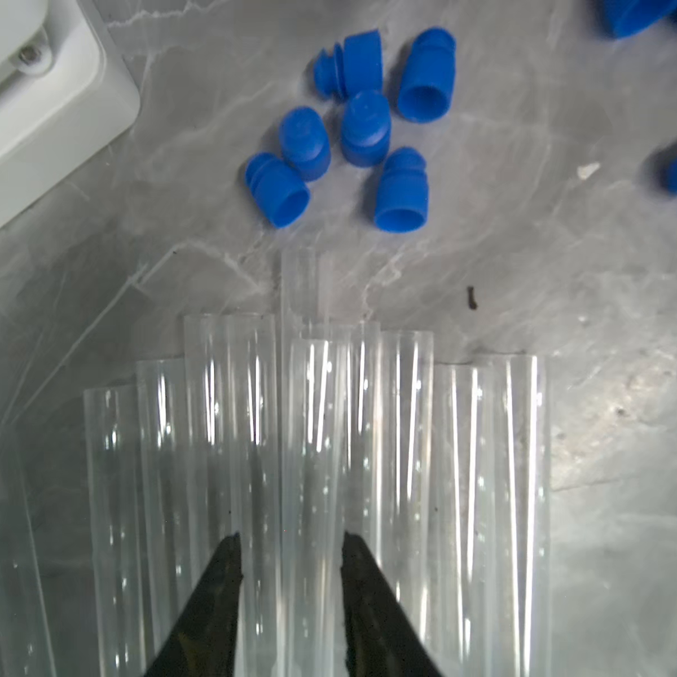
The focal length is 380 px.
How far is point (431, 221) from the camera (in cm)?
12.0
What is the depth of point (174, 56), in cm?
13.8
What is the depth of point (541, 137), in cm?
11.4
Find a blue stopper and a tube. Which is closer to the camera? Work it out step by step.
Blue stopper: pixel (425, 92), depth ≈ 11.3 cm
Tube: pixel (124, 640), depth ≈ 13.8 cm
Comparison: 11.3 < 13.8
Answer: blue stopper
